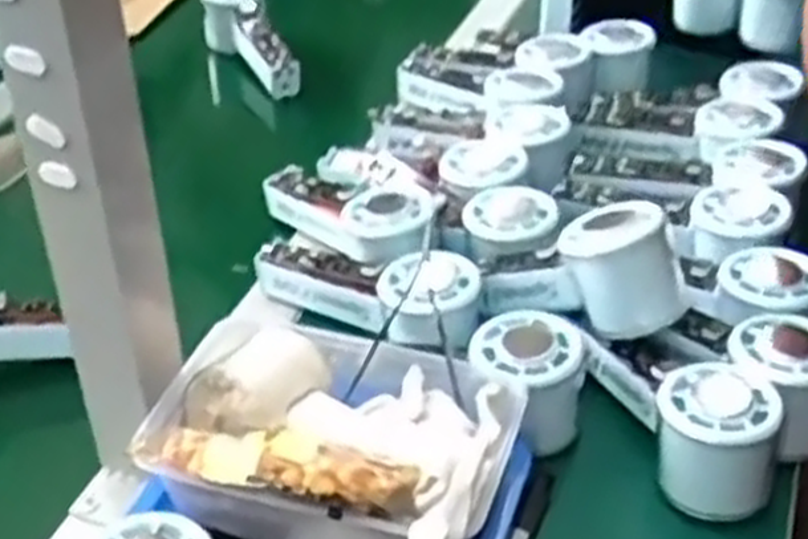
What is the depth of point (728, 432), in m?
0.499
